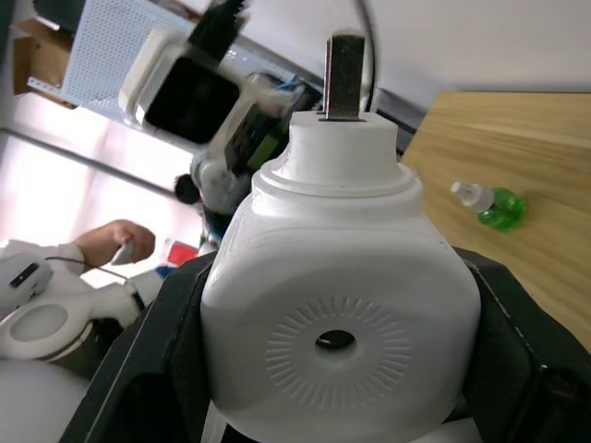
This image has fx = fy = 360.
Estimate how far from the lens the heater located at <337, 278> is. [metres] The distance from the camera to the heater located at <337, 278> is 0.065 metres.
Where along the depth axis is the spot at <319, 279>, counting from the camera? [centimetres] The z-distance from the camera to the spot at <319, 279> is 6.5 centimetres.
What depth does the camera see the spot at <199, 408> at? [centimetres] From the viewpoint of this photo, the spot at <199, 408> is 7.1 centimetres away.
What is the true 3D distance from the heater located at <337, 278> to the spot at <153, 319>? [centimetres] The segment joining the heater located at <337, 278> and the spot at <153, 319> has a length of 3.5 centimetres.
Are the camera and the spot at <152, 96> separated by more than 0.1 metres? Yes.
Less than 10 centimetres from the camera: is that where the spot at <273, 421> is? Yes.
